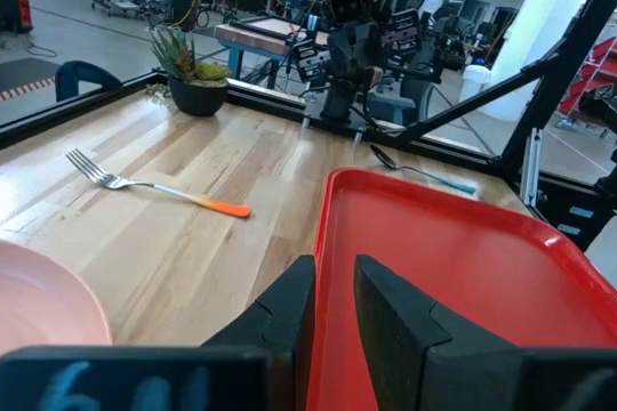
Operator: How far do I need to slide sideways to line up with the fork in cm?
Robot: For the fork: 22.5 cm left.
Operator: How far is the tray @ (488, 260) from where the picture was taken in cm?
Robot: 44.9 cm.
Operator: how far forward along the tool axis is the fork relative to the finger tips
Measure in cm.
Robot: That'd be 29.8 cm.
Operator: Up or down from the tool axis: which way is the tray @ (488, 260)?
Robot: Shift down.
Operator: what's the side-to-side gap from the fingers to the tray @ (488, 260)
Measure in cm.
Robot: 21.3 cm right or so.
